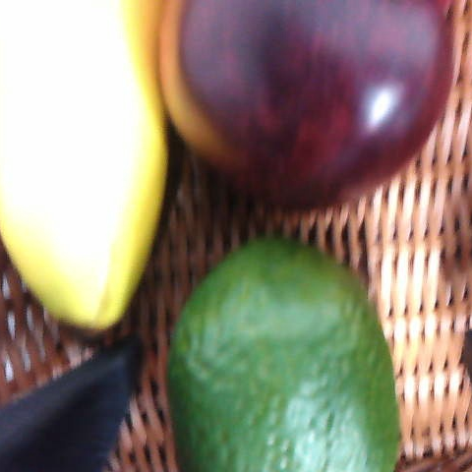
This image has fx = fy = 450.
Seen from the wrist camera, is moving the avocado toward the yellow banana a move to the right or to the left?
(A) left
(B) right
(A)
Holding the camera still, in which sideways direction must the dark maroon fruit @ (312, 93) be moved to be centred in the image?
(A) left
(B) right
(A)
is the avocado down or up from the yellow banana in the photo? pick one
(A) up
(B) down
(B)
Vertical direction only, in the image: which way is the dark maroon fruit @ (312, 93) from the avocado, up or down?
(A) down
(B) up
(B)
